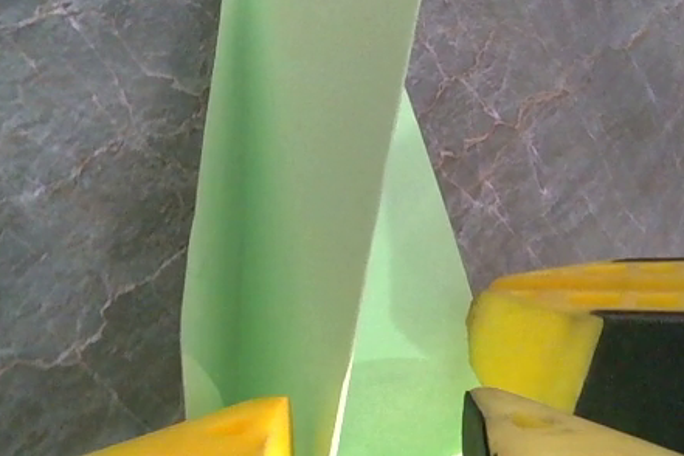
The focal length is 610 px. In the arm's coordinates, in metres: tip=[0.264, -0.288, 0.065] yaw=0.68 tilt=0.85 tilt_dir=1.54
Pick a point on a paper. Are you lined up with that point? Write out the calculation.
Paper: at (326, 295)
Spot straight below the gripper: (334, 410)
Gap right in the image: about 0.003 m
Gap up in the image: about 0.020 m
Image right, in the arm's axes = (cos(yaw), sin(yaw)) = (cos(0.68), sin(0.68)) = (0.778, 0.629)
Image up, in the arm's axes = (-sin(yaw), cos(yaw)) = (-0.629, 0.778)
Move = gap right * image right + gap up * image up = 0.003 * (0.778, 0.629) + 0.020 * (-0.629, 0.778) = (-0.010, 0.017) m
Goal = tip + move = (0.264, -0.288) + (-0.010, 0.017) = (0.254, -0.271) m
Distance to move = sqrt((-0.010)^2 + 0.017^2) = 0.01972 m
Lined up (within 0.02 m)? 0.01972 < 0.02, so yes
